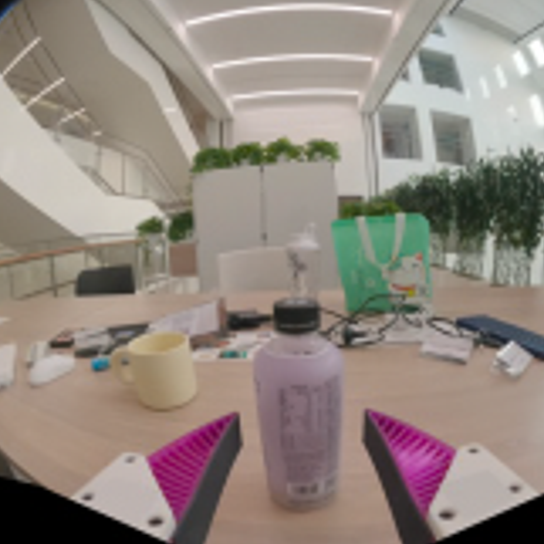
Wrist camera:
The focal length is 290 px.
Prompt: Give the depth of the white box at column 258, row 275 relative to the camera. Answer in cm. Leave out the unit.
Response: 124.0

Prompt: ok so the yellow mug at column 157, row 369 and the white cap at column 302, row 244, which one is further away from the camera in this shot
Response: white cap

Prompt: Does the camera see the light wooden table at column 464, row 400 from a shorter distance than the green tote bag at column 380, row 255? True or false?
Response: true

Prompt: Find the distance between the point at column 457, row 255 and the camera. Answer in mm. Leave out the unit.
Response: 3545

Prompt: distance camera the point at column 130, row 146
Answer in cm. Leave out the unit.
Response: 533.7

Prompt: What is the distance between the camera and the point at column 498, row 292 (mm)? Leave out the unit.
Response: 923

